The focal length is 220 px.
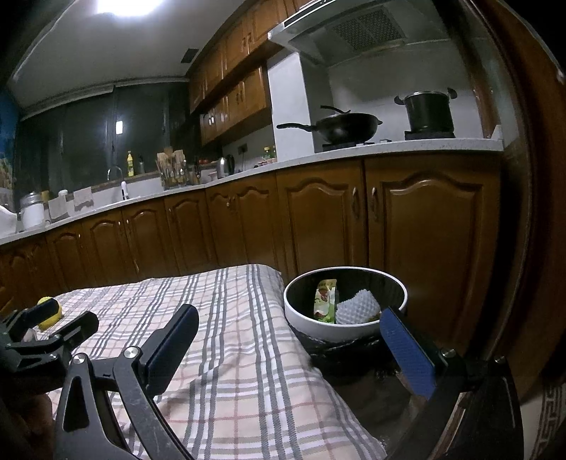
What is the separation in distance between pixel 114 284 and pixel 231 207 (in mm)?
1034

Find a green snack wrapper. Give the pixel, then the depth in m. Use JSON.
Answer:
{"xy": [325, 295], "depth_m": 0.399}

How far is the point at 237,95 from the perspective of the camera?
56.75 inches

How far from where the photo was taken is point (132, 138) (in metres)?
1.60

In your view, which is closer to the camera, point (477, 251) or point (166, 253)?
point (477, 251)

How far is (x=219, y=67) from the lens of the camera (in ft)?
4.36

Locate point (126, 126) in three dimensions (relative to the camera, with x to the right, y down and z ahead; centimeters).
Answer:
(-162.7, -118.6, 154.2)

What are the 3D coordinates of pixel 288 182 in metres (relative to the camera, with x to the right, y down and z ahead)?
(0.004, -0.275, 0.951)

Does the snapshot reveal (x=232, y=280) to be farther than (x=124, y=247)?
No

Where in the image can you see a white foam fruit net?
(357, 306)

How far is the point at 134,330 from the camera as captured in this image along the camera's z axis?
1.020 ft

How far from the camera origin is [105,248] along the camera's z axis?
44.93 inches

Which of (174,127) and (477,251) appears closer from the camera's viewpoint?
(477,251)

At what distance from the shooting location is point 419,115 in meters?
0.64

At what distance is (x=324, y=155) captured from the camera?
0.76 meters

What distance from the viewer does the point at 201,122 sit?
1.99 m

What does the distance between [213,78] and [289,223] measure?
60.99 inches

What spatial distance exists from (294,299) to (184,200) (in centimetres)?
146.1

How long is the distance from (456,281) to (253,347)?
0.66 meters
